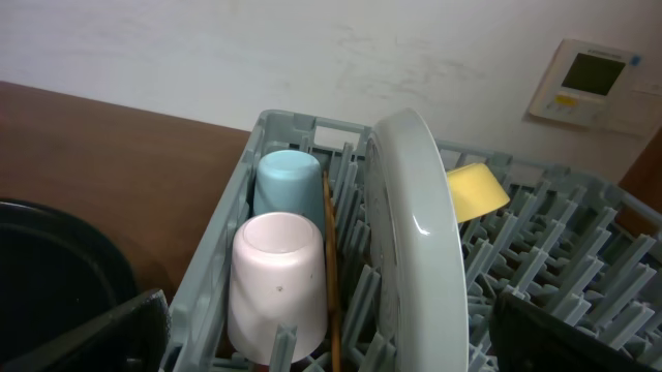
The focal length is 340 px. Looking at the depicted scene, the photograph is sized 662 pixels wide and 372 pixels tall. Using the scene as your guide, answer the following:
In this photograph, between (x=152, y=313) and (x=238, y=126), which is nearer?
(x=152, y=313)

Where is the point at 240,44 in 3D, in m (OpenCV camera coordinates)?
(-0.143, -0.229, 0.545)

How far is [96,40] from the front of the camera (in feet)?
1.805

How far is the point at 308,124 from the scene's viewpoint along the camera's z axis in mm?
450

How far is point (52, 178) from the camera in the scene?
1.276ft

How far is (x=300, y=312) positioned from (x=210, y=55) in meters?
0.486

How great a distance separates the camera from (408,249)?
13.9 cm

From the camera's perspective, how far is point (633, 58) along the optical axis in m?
0.527

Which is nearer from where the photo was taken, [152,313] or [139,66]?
[152,313]

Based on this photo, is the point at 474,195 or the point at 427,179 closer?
the point at 427,179

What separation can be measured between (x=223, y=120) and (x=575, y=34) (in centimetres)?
59.2

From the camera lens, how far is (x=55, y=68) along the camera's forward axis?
57.4cm

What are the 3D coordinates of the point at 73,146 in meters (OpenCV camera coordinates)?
(-0.350, -0.054, 0.457)

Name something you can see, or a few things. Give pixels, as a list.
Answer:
- chopsticks (331,269)

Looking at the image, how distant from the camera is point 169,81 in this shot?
1.895ft

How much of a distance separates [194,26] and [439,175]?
1.744 ft

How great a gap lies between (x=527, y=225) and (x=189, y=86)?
0.581m

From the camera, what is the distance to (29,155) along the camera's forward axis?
41.8 centimetres
